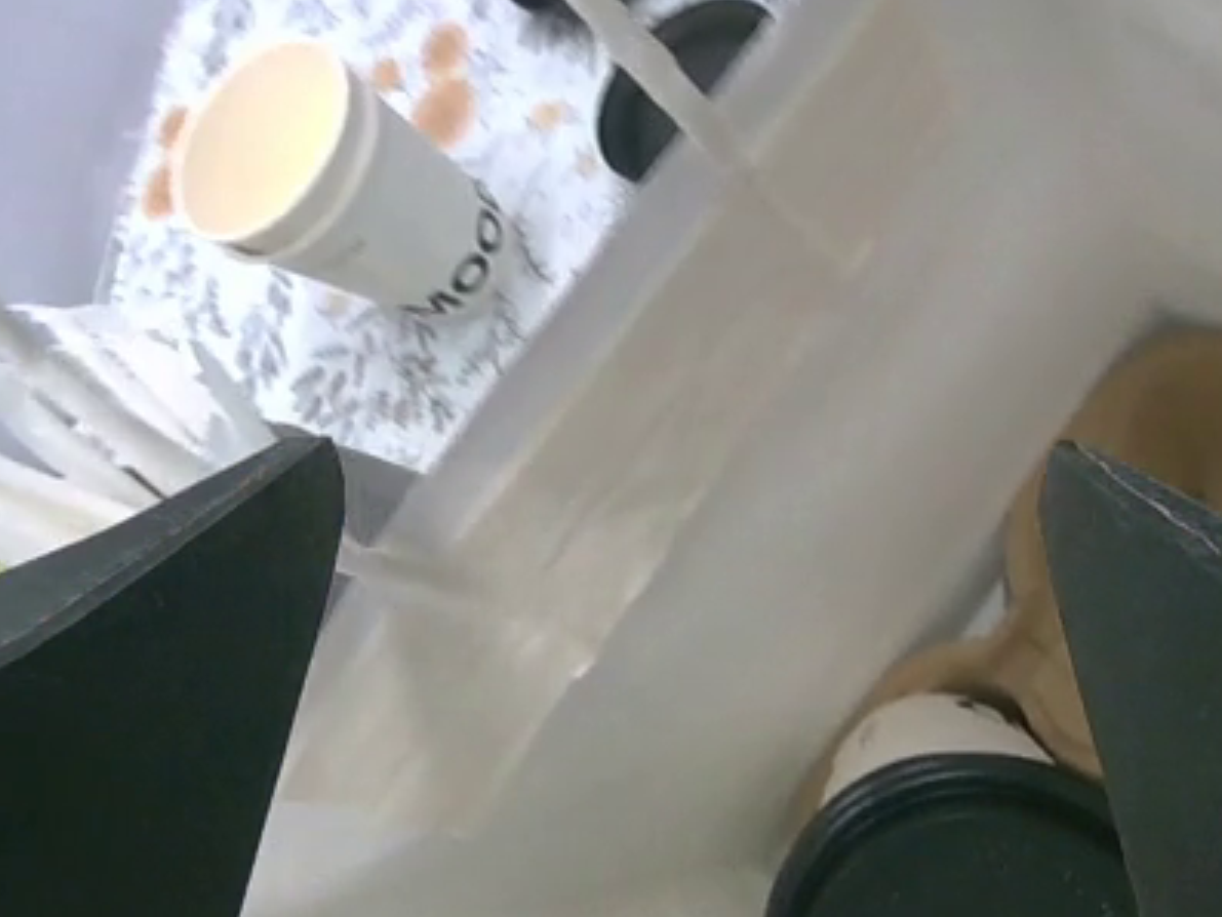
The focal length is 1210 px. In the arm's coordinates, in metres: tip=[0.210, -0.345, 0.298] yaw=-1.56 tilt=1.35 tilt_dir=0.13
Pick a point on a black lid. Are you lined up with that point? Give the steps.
Black lid: pixel (949, 912)
Going straight down, the gripper lands at: (1109, 724)
Offset right in the image ≈ -0.012 m
Offset up in the image ≈ -0.051 m
Image right, in the arm's axes = (cos(yaw), sin(yaw)) = (cos(-1.56), sin(-1.56)) = (0.011, -1.000)
Image up, in the arm's axes = (-sin(yaw), cos(yaw)) = (1.000, 0.011)
Move = offset right × image right + offset up × image up = -0.012 × (0.011, -1.000) + (-0.051) × (1.000, 0.011) = (-0.051, 0.011) m
Target = tip + move = (0.210, -0.345) + (-0.051, 0.011) = (0.159, -0.334) m
Distance to move = √((-0.051)² + 0.011²) = 0.052 m
Lined up (within 0.02 m)? 0.052 ≥ 0.02, so no
